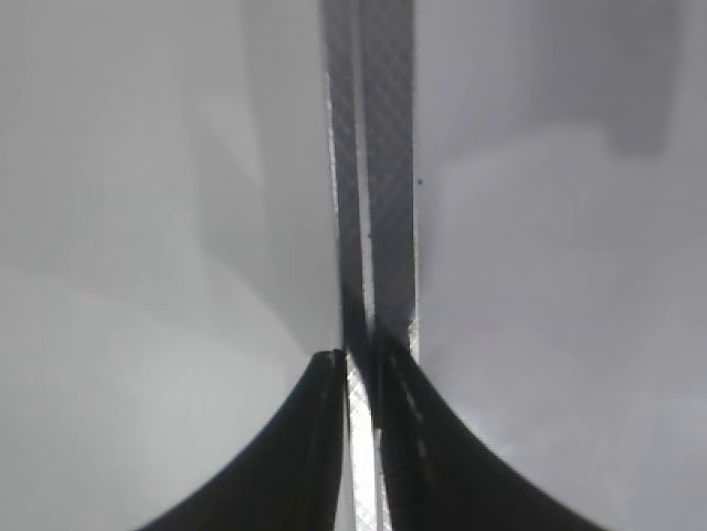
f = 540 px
Is the surface at [263, 185] out past 200 mm from the camera?
Answer: No.
Of the surface at [623, 418] and the surface at [54, 108], which lies nearer to the camera?
Answer: The surface at [54, 108].
Could you estimate how far the surface at [43, 218] is from the camera?
Answer: 101 mm.
